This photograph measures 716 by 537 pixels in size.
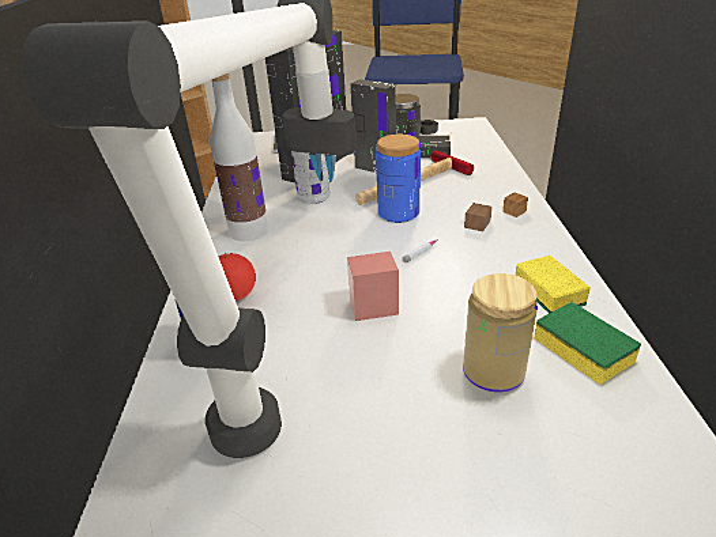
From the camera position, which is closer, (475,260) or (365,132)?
(475,260)

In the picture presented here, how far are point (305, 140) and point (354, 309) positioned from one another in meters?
0.318

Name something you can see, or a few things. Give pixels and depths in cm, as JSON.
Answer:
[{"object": "jar", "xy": [398, 177], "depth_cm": 99.1}, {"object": "block", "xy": [478, 216], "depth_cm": 99.5}, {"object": "sponge", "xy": [553, 283], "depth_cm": 80.7}, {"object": "bottle", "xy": [237, 166], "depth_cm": 93.9}]

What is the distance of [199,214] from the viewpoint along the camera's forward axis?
44.9 centimetres

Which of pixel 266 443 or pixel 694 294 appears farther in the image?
pixel 694 294

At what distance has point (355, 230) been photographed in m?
1.034

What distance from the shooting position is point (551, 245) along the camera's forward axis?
0.957 m

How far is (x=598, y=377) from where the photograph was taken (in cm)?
67.8

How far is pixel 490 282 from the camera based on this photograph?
2.129ft

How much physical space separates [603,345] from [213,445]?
49.3 cm

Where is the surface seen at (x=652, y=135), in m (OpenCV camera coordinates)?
(0.573, -0.260, 1.078)

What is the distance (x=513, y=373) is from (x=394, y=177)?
46.0cm

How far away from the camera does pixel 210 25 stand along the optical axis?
0.479 m

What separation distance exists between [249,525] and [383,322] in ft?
1.135

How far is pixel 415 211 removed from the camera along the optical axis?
1.046 meters

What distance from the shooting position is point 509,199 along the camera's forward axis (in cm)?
104.0

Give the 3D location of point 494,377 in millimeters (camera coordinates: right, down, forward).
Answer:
(165, 131, 660)
